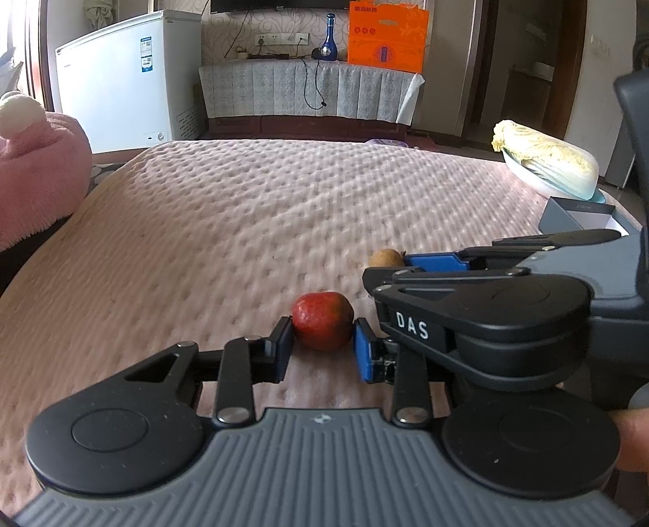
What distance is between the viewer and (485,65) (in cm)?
248.7

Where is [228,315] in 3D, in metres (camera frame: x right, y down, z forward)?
(-0.059, 0.038, 0.180)

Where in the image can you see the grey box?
[576,213]

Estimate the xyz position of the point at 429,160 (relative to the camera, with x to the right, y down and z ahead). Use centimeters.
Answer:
(15.1, -13.3, 40.0)

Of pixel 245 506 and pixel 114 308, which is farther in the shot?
pixel 114 308

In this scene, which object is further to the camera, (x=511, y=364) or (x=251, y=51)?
(x=251, y=51)

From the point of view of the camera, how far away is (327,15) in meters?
1.40

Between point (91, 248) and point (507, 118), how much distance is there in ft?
12.30

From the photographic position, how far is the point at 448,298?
0.09 metres

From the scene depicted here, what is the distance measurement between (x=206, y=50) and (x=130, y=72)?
67.7 cm

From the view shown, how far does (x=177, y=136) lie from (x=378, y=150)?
146.7 centimetres

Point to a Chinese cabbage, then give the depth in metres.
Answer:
(545, 162), 0.359 metres

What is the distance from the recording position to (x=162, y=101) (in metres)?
1.27

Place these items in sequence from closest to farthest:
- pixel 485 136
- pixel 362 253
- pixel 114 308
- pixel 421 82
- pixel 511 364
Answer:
pixel 511 364, pixel 114 308, pixel 362 253, pixel 421 82, pixel 485 136

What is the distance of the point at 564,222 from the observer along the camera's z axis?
0.24 m

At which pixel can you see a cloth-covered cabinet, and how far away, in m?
(308,91), 1.462 m

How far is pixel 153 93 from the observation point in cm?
123.5

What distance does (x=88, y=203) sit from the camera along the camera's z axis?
25.9 cm

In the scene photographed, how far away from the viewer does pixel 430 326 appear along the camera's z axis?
8.7 centimetres

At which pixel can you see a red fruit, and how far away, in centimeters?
[322,320], 14.3 centimeters

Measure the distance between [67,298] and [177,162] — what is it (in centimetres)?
24.6

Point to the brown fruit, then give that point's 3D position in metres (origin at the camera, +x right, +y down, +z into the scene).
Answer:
[385,257], at (0.040, 0.002, 0.196)
